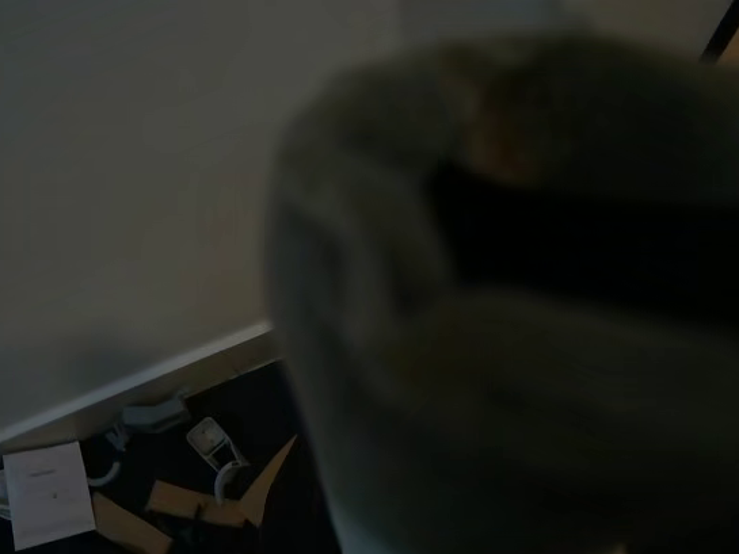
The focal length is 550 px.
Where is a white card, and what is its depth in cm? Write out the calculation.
Location: (48, 488)
Opposite edges: (39, 450), (55, 539)
Apparent size = √((55 - 39)² + (539 - 450)²) = 90 px
Actual size ≈ 11.4 cm
Distance from the camera = focal length · actual size / apparent size = 550 · 11.4 / 90 = 69.7 cm
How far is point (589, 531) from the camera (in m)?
0.067
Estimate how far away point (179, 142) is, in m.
0.430
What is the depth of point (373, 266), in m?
0.082
